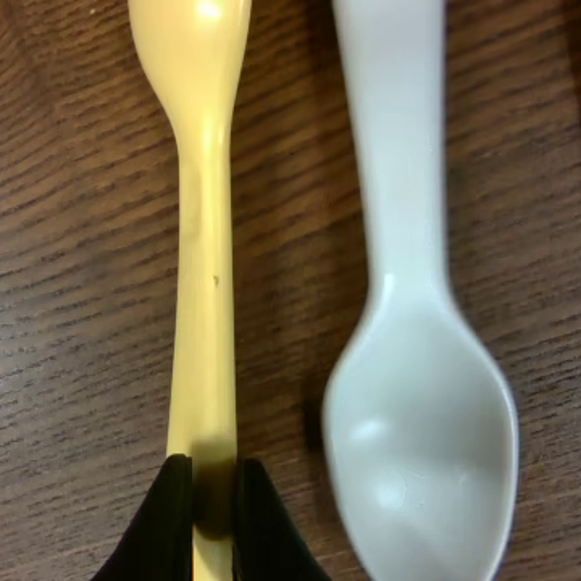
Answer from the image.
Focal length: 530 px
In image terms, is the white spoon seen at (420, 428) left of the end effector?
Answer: No.
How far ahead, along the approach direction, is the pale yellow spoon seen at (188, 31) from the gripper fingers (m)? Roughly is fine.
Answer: About 0.03 meters, forward only.
